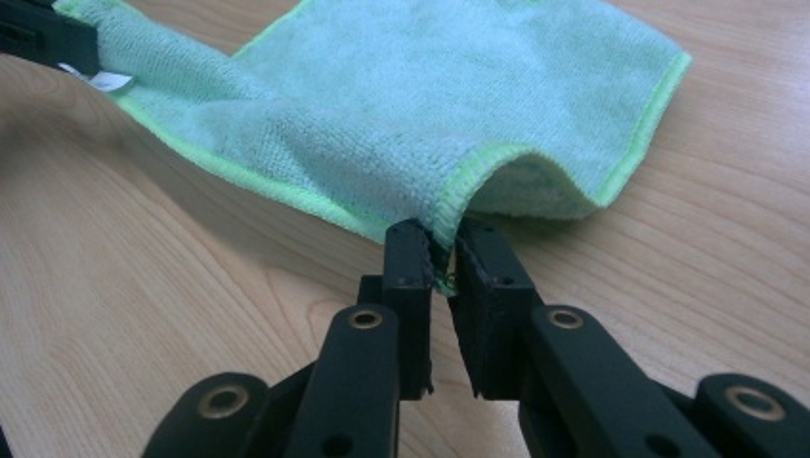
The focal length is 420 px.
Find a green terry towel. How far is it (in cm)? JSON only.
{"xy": [394, 109], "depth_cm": 20.5}
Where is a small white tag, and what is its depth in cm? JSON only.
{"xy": [107, 81], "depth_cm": 19.9}
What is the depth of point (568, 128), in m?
0.172
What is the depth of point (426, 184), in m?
0.094
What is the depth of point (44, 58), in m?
0.187
